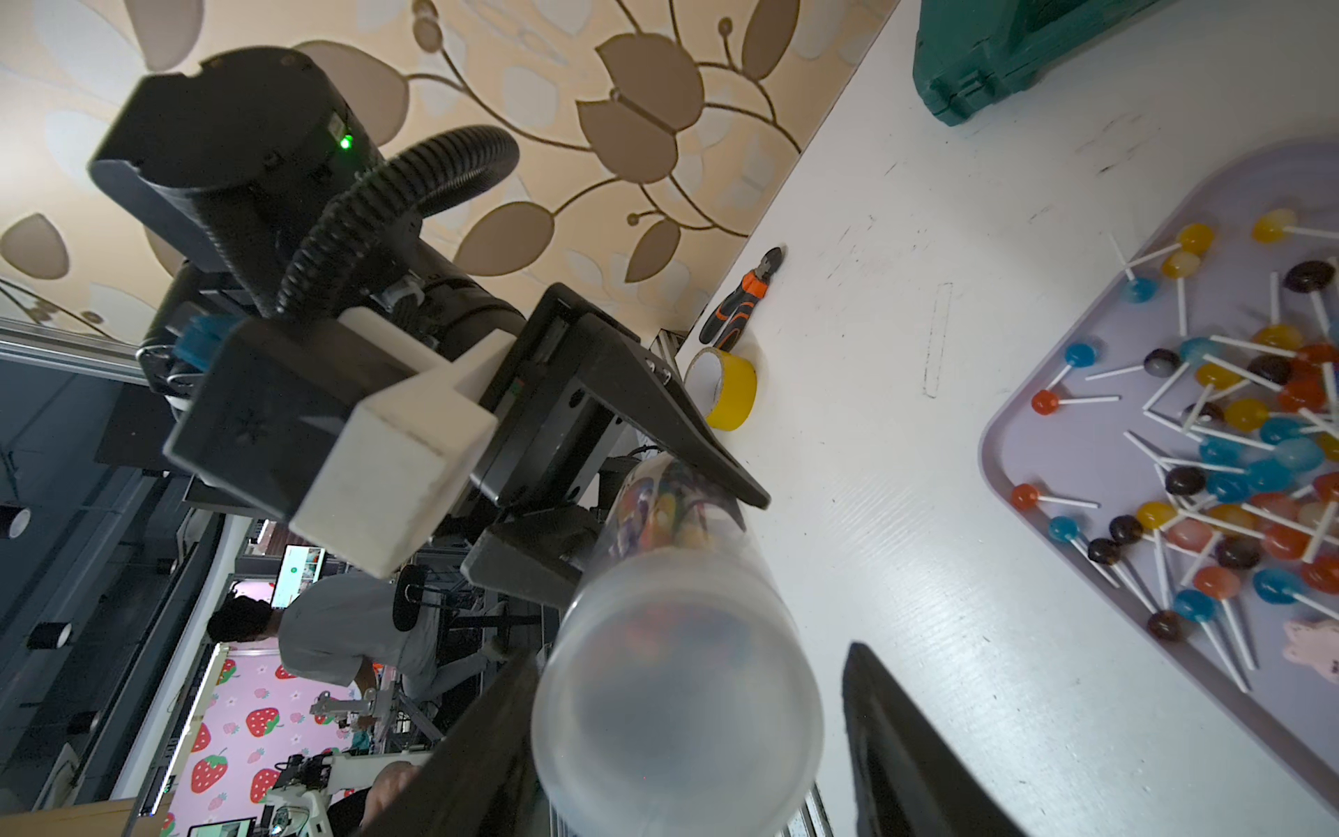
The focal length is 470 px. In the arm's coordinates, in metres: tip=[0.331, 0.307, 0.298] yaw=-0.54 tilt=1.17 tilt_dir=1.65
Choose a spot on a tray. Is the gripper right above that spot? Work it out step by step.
Tray: at (1067, 451)
Where the gripper would land: (1119, 641)
Gap right in the picture ≈ 0.002 m
Gap up in the picture ≈ 0.098 m
Picture right, in the arm's axes = (cos(yaw), sin(yaw)) = (cos(-0.54), sin(-0.54)) = (0.858, -0.514)
Picture up, in the arm's axes = (-sin(yaw), cos(yaw)) = (0.514, 0.858)
Move = gap right * picture right + gap up * picture up = 0.002 * (0.858, -0.514) + 0.098 * (0.514, 0.858) = (0.052, 0.083) m
Goal = tip + move = (0.331, 0.307) + (0.052, 0.083) = (0.383, 0.390) m
Distance to move = sqrt(0.052^2 + 0.083^2) = 0.098 m
Lined up (within 0.02 m)? 0.098 >= 0.02, so no
